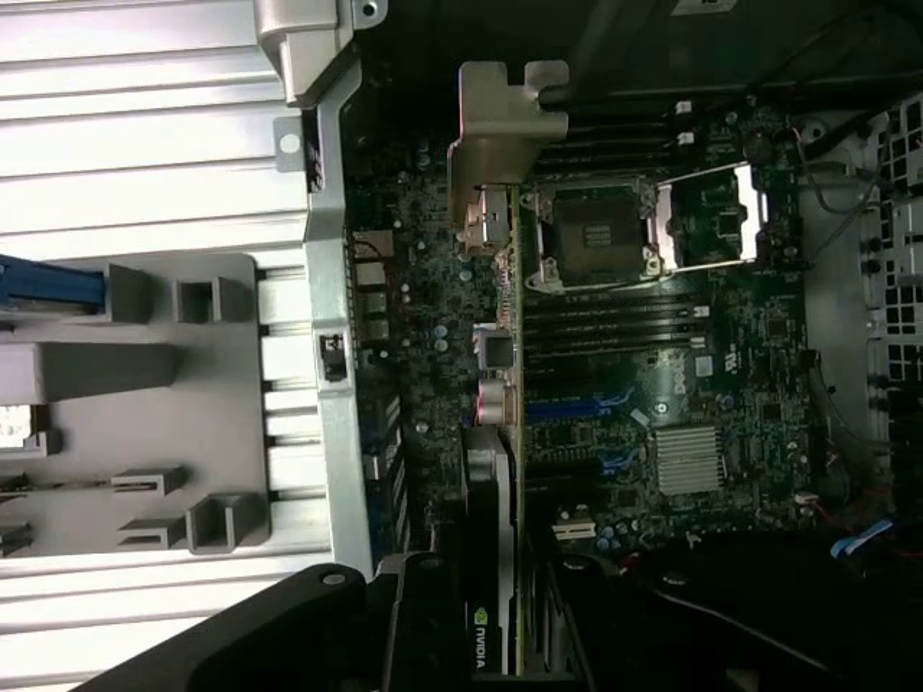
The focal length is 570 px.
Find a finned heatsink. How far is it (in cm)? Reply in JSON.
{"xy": [691, 459], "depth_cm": 38.7}
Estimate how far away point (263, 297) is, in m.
0.404
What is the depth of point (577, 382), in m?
0.388
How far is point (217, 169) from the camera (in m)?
0.401
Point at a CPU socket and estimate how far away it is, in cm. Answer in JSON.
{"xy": [594, 232], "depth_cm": 38.5}
